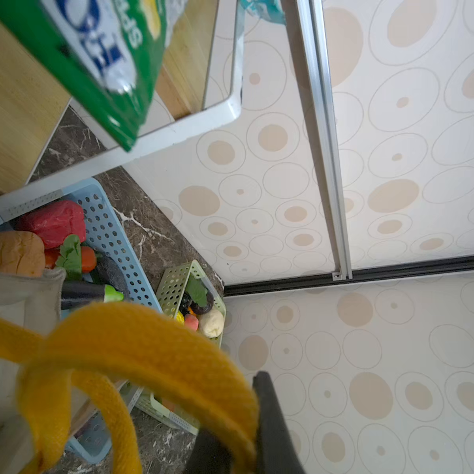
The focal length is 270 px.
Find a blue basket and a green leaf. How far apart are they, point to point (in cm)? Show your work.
Blue basket: pixel (89, 443), depth ≈ 34.5 cm
Green leaf: pixel (196, 290), depth ≈ 59.7 cm
Offset in the image plane ≈ 17.3 cm
Depth offset = 59.7 - 34.5 = 25.2 cm
Straight-line distance = √(offset in the image plane² + depth offset²) = √(17.3² + 25.2²) = 30.6 cm
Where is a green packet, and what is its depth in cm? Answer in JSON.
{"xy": [99, 42], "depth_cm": 6.2}
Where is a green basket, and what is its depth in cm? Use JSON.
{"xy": [175, 277], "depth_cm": 61.1}
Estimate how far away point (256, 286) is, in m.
0.982
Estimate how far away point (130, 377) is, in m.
0.065
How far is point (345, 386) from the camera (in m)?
0.746
